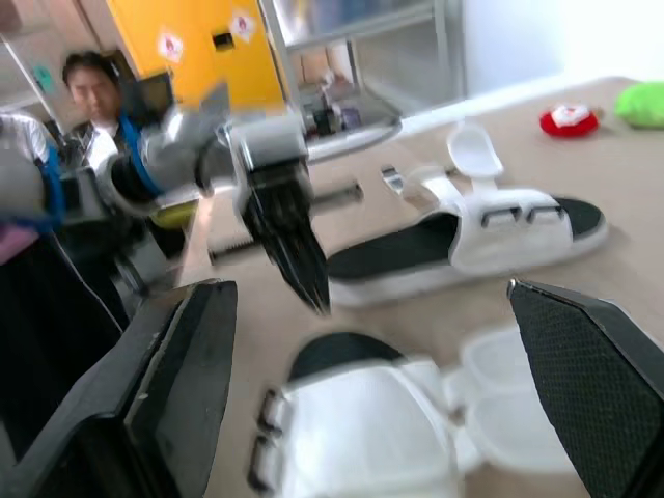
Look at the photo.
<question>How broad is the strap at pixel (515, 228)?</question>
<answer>That'd be about 6.7 centimeters.</answer>
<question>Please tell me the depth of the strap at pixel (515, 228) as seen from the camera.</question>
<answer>It's about 32.8 centimeters away.</answer>
